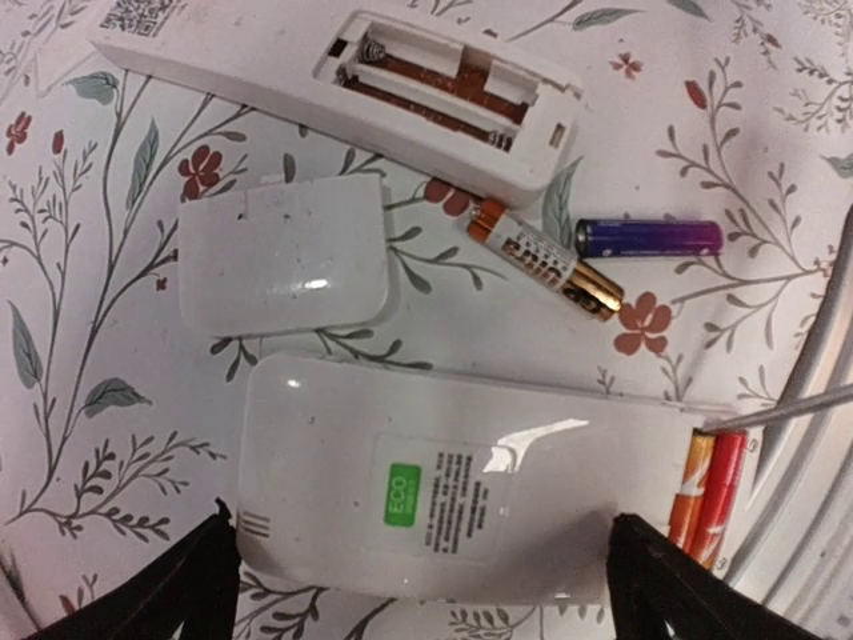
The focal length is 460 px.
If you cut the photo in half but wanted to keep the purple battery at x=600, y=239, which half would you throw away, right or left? left
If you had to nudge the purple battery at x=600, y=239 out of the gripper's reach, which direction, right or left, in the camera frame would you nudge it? right
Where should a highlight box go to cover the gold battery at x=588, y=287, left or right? right
